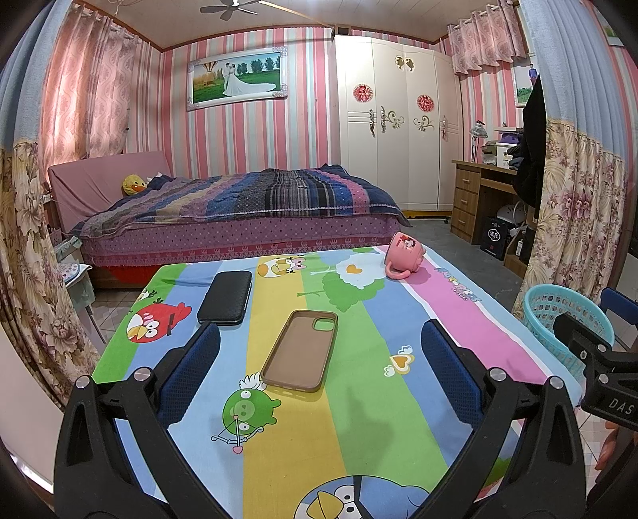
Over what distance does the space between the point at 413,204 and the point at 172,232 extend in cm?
247.0

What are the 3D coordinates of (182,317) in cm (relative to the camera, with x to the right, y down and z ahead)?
(-23.9, 11.1, 37.5)

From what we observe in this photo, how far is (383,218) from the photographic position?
1.219 metres

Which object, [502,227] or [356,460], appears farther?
[502,227]

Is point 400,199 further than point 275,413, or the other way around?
point 400,199

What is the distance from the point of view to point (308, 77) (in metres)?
2.525

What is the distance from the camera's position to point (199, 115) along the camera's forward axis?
8.319ft

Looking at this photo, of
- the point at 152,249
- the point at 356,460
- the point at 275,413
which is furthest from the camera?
the point at 152,249

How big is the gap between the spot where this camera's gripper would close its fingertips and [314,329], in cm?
23.5

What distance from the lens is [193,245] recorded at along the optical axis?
1.182 m

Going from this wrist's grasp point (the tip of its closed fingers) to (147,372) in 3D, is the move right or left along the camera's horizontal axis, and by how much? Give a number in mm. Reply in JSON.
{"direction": "left", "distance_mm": 60}

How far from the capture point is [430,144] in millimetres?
2426

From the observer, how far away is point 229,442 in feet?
0.610

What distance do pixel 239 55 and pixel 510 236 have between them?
3.580 m

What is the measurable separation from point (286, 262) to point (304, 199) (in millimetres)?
726

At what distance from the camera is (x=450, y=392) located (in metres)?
0.075

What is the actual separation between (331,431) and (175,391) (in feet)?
0.661

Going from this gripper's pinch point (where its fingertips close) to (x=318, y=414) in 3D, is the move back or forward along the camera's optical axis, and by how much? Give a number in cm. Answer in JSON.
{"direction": "forward", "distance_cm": 9.4}

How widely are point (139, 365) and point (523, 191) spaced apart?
189.0cm

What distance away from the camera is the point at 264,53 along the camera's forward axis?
2.312 meters

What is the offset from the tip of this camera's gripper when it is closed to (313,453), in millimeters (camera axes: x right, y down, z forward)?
(-5, 157, 50)

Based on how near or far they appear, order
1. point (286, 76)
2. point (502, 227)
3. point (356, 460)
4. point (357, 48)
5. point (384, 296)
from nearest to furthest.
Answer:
1. point (356, 460)
2. point (384, 296)
3. point (502, 227)
4. point (357, 48)
5. point (286, 76)

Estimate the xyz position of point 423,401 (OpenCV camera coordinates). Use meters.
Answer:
(0.119, 0.167, 0.226)

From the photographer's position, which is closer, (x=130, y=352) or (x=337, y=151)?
(x=130, y=352)

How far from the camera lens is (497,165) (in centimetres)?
176.2

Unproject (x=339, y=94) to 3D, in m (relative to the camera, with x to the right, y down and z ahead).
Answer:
(0.215, -1.640, 2.151)

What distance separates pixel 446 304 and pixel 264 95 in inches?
122.95
